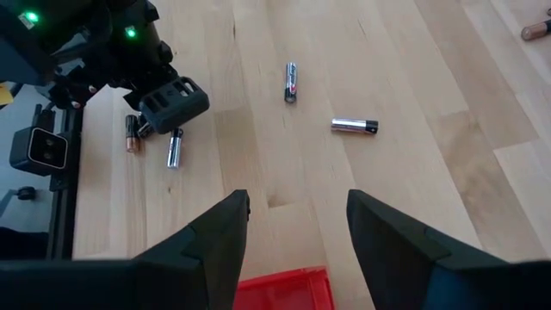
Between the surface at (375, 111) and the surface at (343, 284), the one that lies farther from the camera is the surface at (375, 111).
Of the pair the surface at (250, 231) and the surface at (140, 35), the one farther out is the surface at (250, 231).
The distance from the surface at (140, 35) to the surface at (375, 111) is 10 inches.
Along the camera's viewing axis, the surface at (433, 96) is 12 inches out.
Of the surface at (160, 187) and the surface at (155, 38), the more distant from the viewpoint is the surface at (160, 187).
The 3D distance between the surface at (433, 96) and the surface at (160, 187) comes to 13 inches.
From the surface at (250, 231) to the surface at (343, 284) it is 4 inches.
